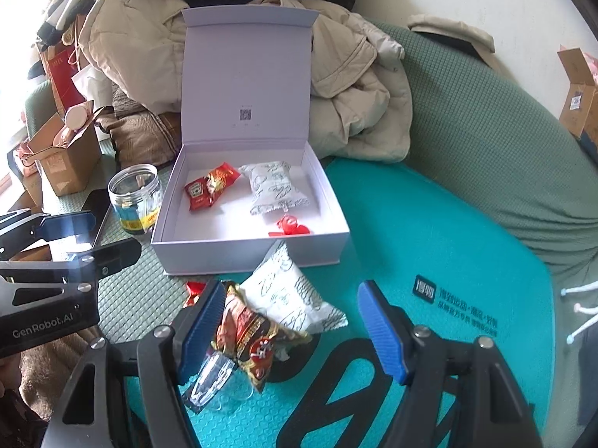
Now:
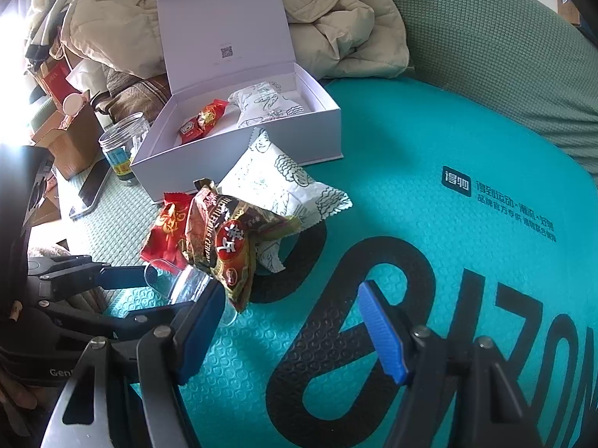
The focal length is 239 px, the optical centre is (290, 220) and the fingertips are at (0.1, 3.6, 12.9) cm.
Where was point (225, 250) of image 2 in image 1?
[257, 357]
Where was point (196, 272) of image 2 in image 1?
[223, 359]
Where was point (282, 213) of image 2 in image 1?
[298, 328]
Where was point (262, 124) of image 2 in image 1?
[283, 235]
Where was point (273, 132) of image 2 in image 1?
[291, 245]
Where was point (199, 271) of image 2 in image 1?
[225, 358]
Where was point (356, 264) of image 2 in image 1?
[341, 358]
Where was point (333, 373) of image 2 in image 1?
[321, 429]
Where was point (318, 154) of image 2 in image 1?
[320, 259]
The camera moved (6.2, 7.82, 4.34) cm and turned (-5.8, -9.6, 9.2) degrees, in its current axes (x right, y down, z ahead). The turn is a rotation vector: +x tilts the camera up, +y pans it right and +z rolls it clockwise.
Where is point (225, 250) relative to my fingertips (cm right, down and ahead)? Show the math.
Same point in image 1: (257, 357)
Lens distortion: large, but it has little effect on this depth
Corrected for the turn = (257, 357) rotated by (5.8, 9.6, -9.2) degrees = (317, 327)
Parallax in x = 317 - 225 = 92 px
Pixels from centre = 317 - 290 = 27 px
Depth = (focal length × move right - pixels from centre × move ahead) / parallax = (239 × 6.2 - 27 × 4.34) / 92 = (1481.8 - 117.18) / 92 = 1364.62 / 92 = 14.8 cm
Right of the camera ≈ -4.2 cm
Down from the camera ≈ 1.9 cm
From the fingertips = (right, down, depth) - fingertips = (-4.2, 1.9, 14.8) - (0.1, 3.6, 12.9) = (-4.3, -1.7, 1.9) cm
Between the fingers? no
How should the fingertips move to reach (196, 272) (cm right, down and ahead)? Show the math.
Same point in image 1: (223, 359)
Lens distortion: large, but it has little effect on this depth
Corrected for the turn = (223, 359) rotated by (5.8, 9.6, -9.2) degrees = (286, 331)
Parallax in x = 286 - 196 = 90 px
Pixels from centre = 286 - 290 = -4 px
Depth = (focal length × move right - pixels from centre × move ahead) / parallax = (239 × 6.2 - (-4) × 4.34) / 90 = (1481.8 - (-17.36)) / 90 = 1499.16 / 90 = 16.7 cm
Right of the camera ≈ -7.0 cm
Down from the camera ≈ 3.9 cm
From the fingertips = (right, down, depth) - fingertips = (-7.0, 3.9, 16.7) - (0.1, 3.6, 12.9) = (-7.1, 0.3, 3.8) cm
Between the fingers? no
